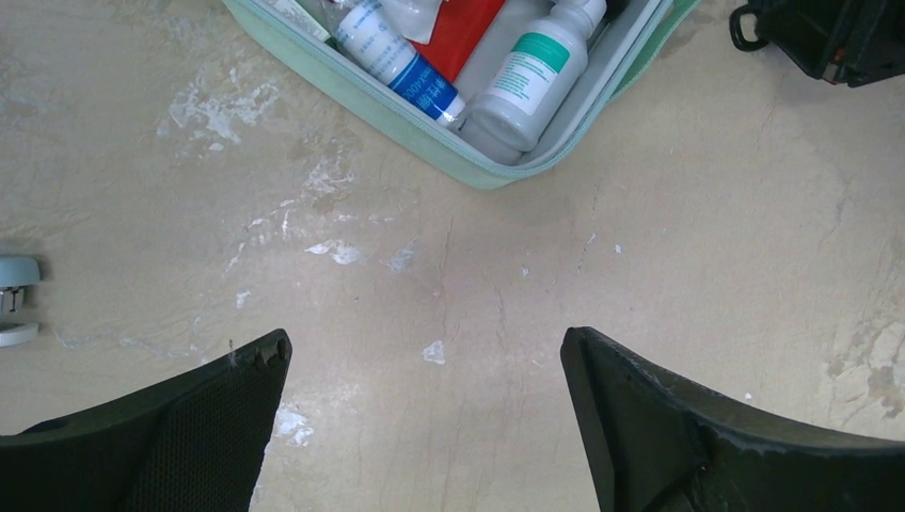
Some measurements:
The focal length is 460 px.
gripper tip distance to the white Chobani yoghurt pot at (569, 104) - not in frame
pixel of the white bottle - (530, 75)
